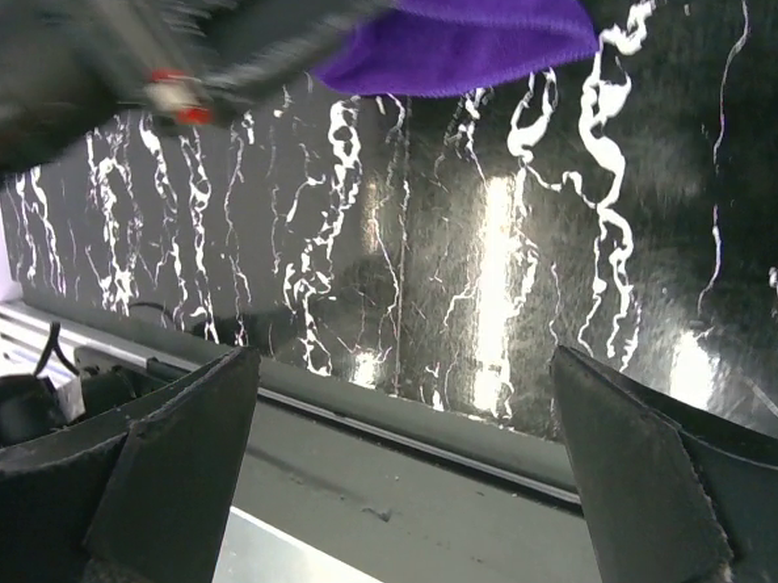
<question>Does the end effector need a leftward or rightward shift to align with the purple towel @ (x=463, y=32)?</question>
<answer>right</answer>
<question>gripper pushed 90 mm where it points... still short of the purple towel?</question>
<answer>yes</answer>
